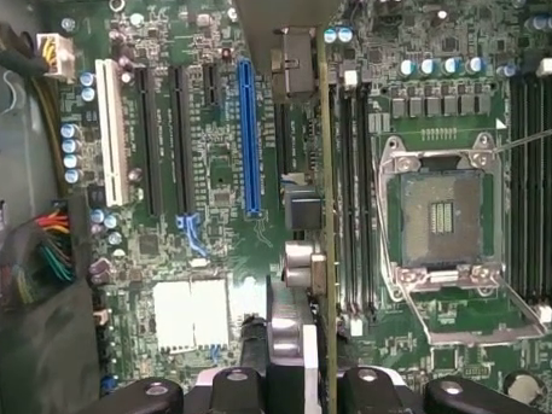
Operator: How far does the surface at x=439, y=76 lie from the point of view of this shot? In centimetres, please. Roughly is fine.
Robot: Depth: 29 cm.
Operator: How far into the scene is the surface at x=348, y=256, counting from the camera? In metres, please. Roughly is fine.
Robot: About 0.30 m.
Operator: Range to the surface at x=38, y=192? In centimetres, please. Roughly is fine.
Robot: Somewhere near 27 cm.
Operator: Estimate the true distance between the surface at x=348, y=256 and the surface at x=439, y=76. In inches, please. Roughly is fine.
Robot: Somewhere around 5 in.
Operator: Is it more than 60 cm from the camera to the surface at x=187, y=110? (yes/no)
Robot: no
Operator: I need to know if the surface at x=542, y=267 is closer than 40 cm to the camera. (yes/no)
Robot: yes
